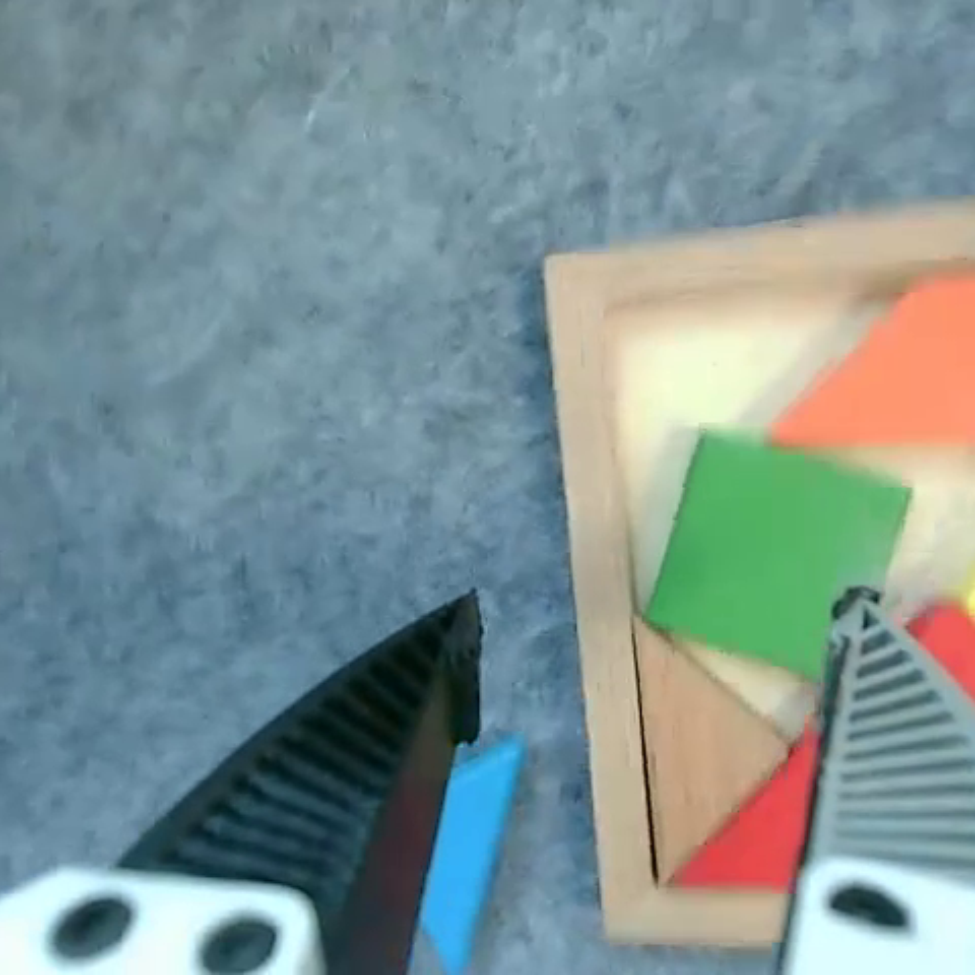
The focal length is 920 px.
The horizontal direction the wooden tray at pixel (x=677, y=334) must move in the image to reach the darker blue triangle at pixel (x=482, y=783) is left.
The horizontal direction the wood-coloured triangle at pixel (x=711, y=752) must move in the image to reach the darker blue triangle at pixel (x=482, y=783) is left.
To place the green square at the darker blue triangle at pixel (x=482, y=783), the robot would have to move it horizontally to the left in the image.
